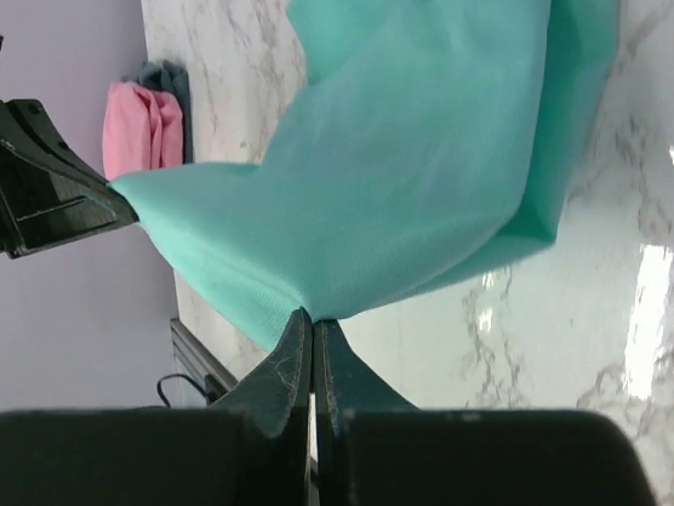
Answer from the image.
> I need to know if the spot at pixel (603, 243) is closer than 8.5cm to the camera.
no
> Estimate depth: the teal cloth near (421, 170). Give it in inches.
8.6in
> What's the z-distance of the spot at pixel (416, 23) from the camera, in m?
0.254m
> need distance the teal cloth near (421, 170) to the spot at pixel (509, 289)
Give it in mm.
80mm
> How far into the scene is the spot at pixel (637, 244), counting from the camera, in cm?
19.2cm
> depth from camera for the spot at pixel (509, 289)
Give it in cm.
24.6cm
